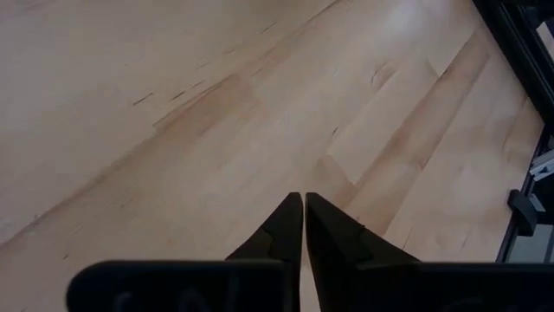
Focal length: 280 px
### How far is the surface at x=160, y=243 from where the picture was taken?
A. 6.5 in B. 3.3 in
A

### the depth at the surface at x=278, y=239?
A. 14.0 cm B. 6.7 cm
B

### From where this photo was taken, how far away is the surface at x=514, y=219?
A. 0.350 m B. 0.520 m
A

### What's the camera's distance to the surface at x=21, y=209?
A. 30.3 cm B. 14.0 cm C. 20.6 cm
B

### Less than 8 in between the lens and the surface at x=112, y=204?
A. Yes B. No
A

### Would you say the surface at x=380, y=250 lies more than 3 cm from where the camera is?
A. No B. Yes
B

